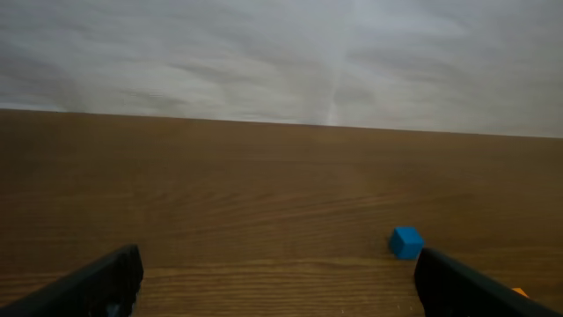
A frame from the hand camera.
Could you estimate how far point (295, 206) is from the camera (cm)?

~40.5 cm

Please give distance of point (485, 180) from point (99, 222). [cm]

~64.5 cm

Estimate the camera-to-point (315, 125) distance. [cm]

~67.1 cm

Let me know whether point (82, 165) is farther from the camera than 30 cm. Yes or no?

Yes

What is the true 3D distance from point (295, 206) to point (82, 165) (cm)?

~32.0 cm

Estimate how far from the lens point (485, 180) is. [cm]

~54.2 cm

